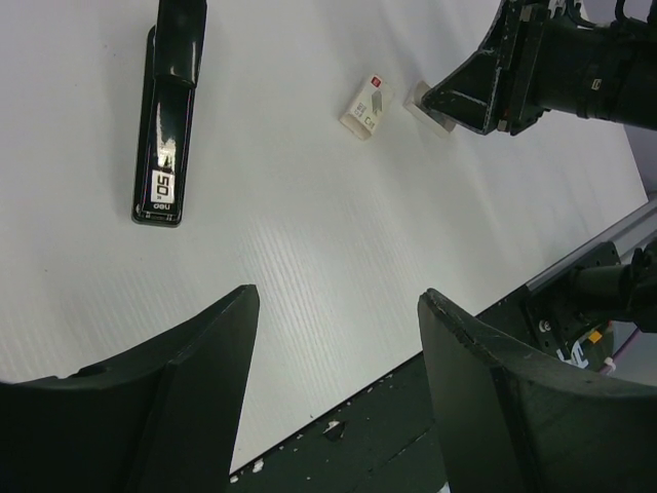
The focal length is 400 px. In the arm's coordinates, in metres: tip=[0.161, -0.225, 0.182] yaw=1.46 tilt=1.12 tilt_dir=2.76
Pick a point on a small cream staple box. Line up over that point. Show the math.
Small cream staple box: at (365, 112)
Going straight down, the gripper lands at: (229, 309)
Offset right in the image ≈ 0.106 m
Offset up in the image ≈ 0.173 m
Image right, in the arm's axes = (cos(yaw), sin(yaw)) = (cos(1.46), sin(1.46)) = (0.111, 0.994)
Image up, in the arm's axes = (-sin(yaw), cos(yaw)) = (-0.994, 0.111)
Move = offset right × image right + offset up × image up = 0.106 × (0.111, 0.994) + 0.173 × (-0.994, 0.111) = (-0.160, 0.125) m
Goal = tip + move = (0.161, -0.225) + (-0.160, 0.125) = (0.001, -0.100) m
Distance to move = √((-0.160)² + 0.125²) = 0.203 m
Lined up to begin with (within 0.02 m)? 0.203 ≥ 0.02, so no
